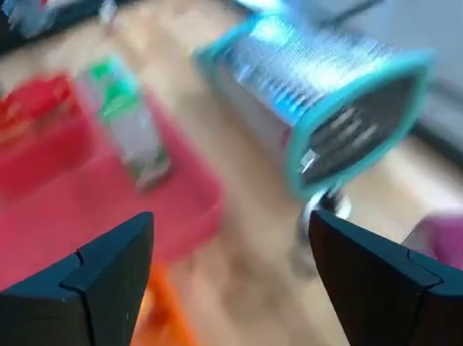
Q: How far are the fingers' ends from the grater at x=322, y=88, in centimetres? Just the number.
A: 18.7
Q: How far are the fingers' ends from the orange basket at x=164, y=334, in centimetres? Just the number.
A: 20.5
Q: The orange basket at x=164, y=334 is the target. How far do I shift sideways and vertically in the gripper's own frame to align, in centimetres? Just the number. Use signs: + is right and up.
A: (-4.8, -16.8)
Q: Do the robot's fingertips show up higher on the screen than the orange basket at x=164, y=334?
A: yes
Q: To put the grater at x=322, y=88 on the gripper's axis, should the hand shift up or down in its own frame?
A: up
